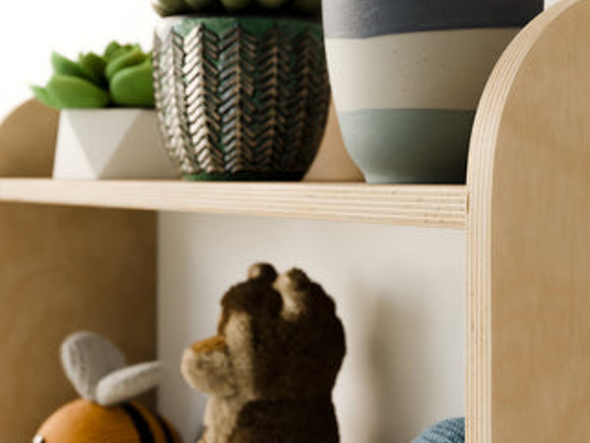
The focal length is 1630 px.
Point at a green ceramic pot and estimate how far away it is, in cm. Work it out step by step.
Pixel: (241, 96)
Opposite edges: (155, 61), (324, 127)
Size in pixels = sqrt((324 - 155)^2 + (127 - 61)^2) = 181 px
Physical size: about 12.1 cm
Depth = focal length * physical size / size in pixels = 1630 * 12.1 / 181 = 109.0 cm
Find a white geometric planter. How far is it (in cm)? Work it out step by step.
Pixel: (111, 146)
Opposite edges: (57, 140), (166, 151)
Size in pixels = sqrt((166 - 57)^2 + (151 - 140)^2) = 110 px
Physical size: about 8.4 cm
Depth = focal length * physical size / size in pixels = 1630 * 8.4 / 110 = 124.5 cm
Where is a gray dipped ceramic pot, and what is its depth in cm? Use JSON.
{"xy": [418, 61], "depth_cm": 91.7}
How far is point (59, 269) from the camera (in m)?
1.477
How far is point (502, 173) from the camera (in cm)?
81.7
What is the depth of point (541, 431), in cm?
82.8
